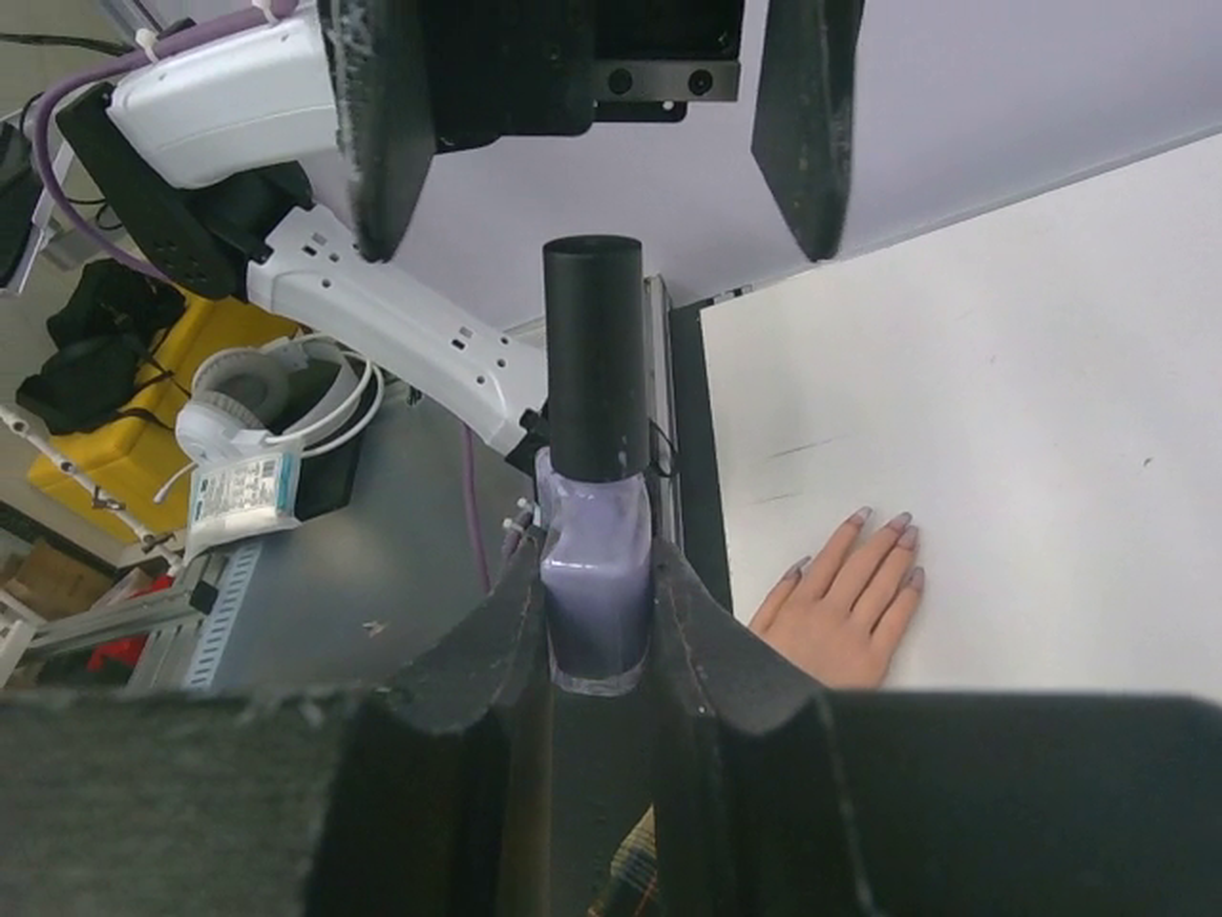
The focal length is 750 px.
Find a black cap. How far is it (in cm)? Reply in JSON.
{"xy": [592, 272], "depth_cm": 9.8}
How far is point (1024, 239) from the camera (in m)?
0.614
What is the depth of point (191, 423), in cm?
77.5
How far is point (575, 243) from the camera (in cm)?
10.2
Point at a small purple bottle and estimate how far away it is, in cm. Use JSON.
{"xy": [592, 469], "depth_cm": 11.3}
